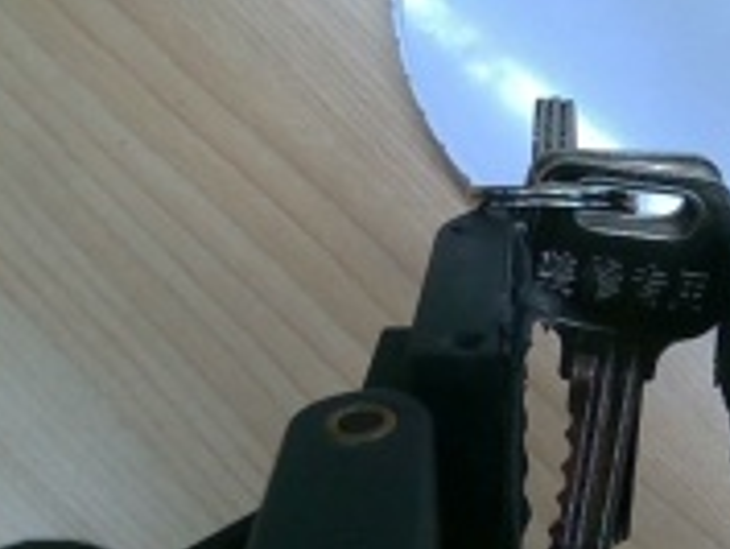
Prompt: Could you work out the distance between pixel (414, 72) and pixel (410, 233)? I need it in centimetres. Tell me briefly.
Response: About 4.1 centimetres apart.

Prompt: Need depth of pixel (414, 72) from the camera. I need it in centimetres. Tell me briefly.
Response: 22.5 centimetres from the camera.

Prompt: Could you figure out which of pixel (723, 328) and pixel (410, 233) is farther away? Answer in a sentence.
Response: I'd go with pixel (410, 233).

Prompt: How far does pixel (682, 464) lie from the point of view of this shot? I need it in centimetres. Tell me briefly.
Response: Close to 21.0 centimetres.

